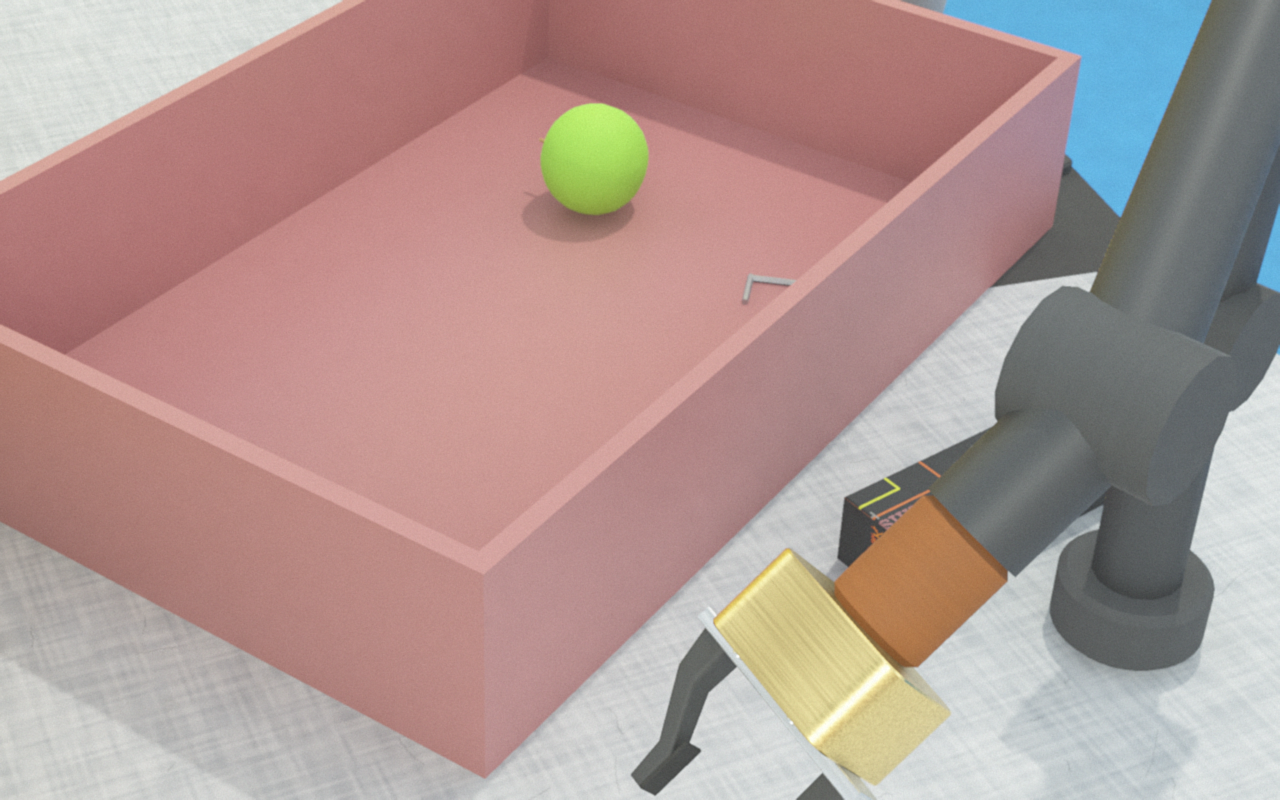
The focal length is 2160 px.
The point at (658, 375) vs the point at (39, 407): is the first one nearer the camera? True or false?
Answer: False.
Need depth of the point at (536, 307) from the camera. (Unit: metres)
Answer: Depth: 1.28 metres.
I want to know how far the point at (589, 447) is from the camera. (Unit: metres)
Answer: Its depth is about 1.17 metres.
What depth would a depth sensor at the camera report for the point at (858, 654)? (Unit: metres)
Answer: Somewhere near 0.74 metres.
